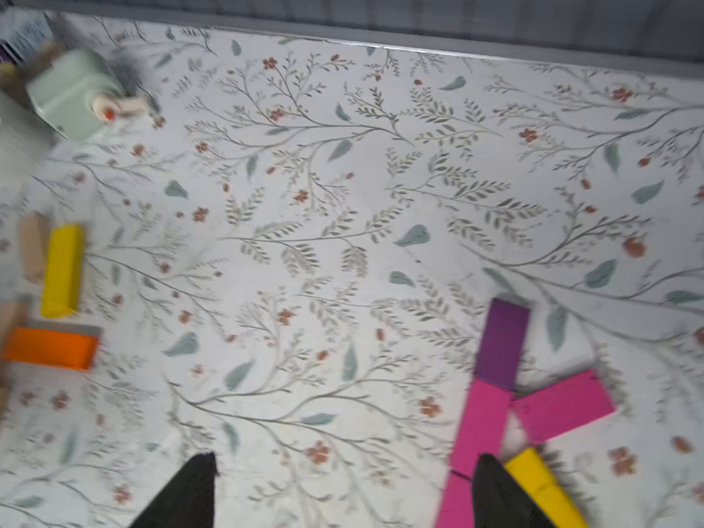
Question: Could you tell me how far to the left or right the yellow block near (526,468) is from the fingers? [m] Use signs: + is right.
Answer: 0.118

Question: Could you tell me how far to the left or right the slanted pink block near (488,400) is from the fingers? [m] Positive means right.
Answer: 0.099

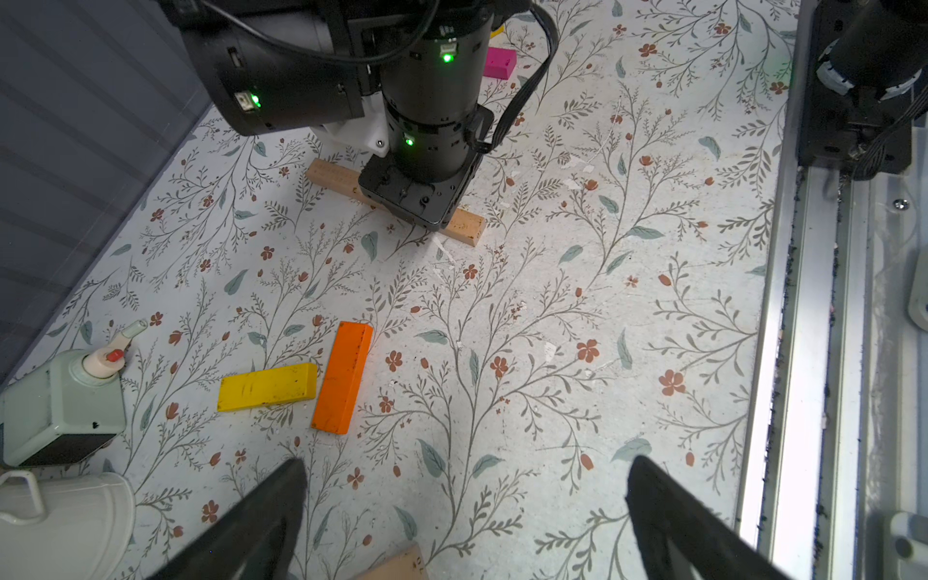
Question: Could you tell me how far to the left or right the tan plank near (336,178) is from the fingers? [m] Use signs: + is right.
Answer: -0.142

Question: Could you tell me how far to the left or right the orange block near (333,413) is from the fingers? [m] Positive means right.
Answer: -0.110

